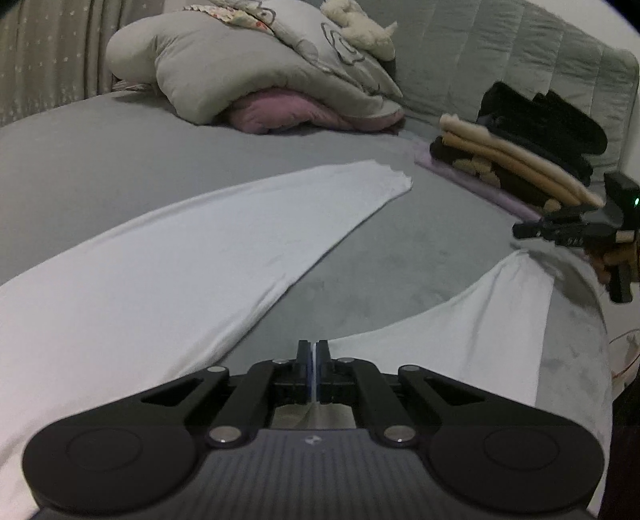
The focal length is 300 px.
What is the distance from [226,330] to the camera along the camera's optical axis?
0.550ft

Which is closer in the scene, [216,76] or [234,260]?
[234,260]

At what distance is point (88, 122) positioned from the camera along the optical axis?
498 millimetres

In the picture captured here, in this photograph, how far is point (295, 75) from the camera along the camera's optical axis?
1.560 feet

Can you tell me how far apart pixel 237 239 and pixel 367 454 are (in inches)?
8.31

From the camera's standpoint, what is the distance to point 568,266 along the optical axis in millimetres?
366

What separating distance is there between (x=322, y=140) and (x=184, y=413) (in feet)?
1.831

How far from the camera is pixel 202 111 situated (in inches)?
19.60

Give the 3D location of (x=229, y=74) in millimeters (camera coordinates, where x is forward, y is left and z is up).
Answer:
(451, 158, 381)

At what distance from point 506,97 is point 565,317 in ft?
1.323

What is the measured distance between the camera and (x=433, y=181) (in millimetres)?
488

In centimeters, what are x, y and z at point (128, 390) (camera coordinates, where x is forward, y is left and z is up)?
(12.3, 9.5, -5.9)

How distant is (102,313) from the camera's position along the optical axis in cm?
15.4

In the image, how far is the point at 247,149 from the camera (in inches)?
16.91

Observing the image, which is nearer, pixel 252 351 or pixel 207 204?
pixel 252 351

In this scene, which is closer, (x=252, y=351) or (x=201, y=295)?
(x=252, y=351)

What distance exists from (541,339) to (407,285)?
14.8 centimetres

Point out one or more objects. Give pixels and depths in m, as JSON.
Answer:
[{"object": "grey plush bed cover", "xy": [400, 256], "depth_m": 0.268}, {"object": "pink pillow", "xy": [275, 112], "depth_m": 0.491}]
